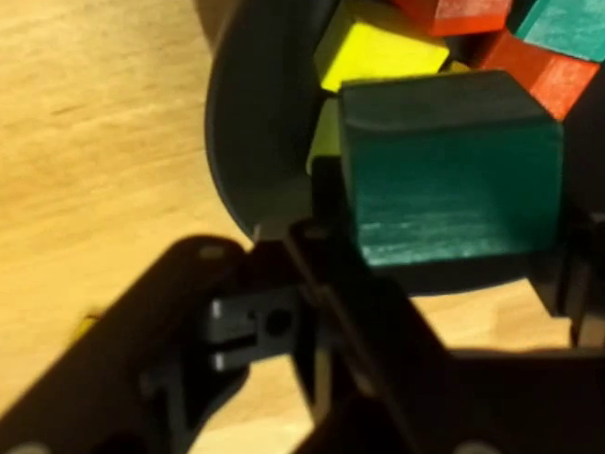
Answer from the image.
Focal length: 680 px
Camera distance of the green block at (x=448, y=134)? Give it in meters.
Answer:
0.128 m
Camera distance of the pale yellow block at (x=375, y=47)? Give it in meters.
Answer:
0.225 m
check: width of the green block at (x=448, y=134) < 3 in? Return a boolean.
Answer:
true
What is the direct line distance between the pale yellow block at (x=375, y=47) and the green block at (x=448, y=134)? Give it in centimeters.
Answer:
10.2 cm
